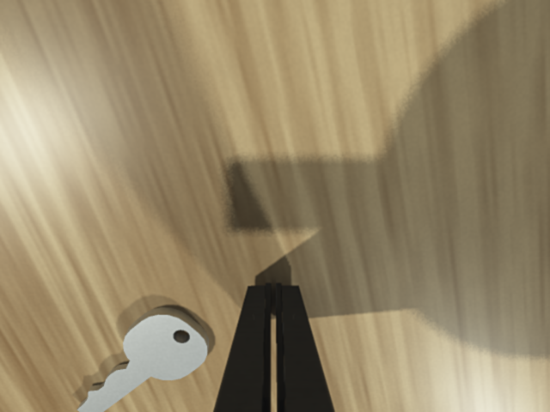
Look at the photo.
Of the pair the key at [151, 355] and point [203, 102], the one farther out is the key at [151, 355].
From the key at [151, 355] to point [413, 121] it is 8.0 centimetres.
In camera coordinates, point [125, 124] has a depth of 9.7 centimetres.
Looking through the camera, point [10, 402] is about 12.9 centimetres away.
The range from the camera to point [171, 266] is 11.1 centimetres.
The depth of point [14, 150] is 10.0 centimetres.
The picture puts point [413, 121] at a depth of 9.7 centimetres.
